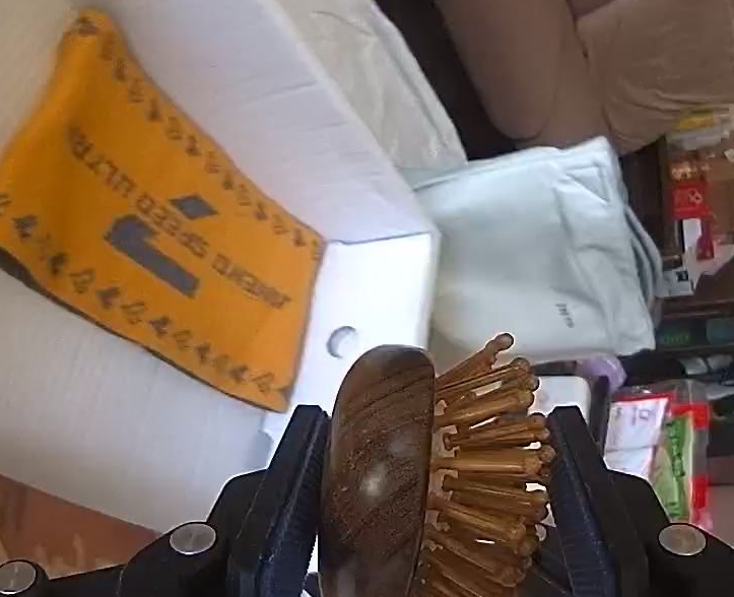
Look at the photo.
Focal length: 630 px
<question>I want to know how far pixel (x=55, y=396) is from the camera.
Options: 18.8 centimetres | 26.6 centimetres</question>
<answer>26.6 centimetres</answer>
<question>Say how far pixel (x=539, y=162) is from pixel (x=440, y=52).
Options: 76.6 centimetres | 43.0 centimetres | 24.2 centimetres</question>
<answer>76.6 centimetres</answer>
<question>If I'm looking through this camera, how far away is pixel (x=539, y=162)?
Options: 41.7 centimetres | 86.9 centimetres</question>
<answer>41.7 centimetres</answer>
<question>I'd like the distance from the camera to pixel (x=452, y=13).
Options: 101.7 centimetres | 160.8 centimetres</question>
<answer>101.7 centimetres</answer>
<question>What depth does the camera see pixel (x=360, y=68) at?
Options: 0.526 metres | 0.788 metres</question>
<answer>0.526 metres</answer>
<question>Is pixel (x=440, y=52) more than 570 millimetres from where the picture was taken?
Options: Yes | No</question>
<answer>Yes</answer>
